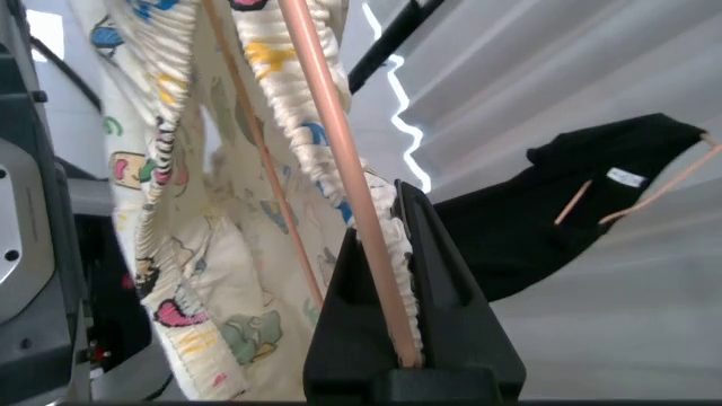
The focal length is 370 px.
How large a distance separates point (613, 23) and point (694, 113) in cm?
27.3

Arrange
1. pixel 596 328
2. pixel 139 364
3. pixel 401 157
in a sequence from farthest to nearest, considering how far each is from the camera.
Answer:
pixel 401 157 > pixel 596 328 > pixel 139 364

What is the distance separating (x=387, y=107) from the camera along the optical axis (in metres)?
1.515

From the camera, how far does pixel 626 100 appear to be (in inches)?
32.00

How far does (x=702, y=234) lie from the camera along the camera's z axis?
720 millimetres

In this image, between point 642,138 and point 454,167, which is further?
point 454,167

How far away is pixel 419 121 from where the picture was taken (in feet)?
4.528

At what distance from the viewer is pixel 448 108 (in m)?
1.255

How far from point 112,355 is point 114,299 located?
0.104 m

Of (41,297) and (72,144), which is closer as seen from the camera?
(41,297)

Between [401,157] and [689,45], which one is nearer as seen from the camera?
[689,45]

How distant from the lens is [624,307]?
0.845 meters

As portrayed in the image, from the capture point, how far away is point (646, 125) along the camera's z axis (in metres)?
0.473

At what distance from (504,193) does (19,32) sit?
59.8 cm

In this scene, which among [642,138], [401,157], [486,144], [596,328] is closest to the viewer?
[642,138]

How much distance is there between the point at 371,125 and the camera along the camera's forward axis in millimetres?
1463

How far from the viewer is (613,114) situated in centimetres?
83.9

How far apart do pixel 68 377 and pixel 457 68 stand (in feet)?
4.036

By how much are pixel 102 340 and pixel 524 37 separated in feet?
4.057

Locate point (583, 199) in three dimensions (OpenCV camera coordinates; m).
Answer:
(0.277, -0.005, 0.441)

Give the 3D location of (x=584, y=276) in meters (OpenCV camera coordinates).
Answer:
(0.577, 0.189, 0.912)

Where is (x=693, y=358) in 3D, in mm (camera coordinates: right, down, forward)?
(707, 328, 750)

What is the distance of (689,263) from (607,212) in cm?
53.9
